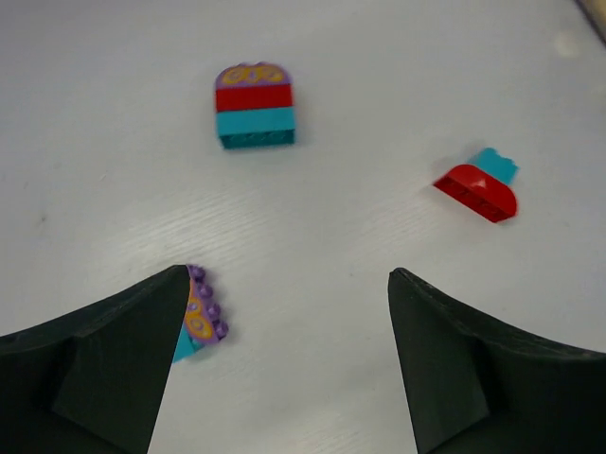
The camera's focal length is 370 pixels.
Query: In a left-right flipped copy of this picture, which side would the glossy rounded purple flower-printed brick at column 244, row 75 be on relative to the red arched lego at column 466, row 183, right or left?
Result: right
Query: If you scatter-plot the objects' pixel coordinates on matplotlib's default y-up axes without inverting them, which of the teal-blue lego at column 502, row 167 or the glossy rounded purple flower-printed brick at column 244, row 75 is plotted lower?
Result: the glossy rounded purple flower-printed brick
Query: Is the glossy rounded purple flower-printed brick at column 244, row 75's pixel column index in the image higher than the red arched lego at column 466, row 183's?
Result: no
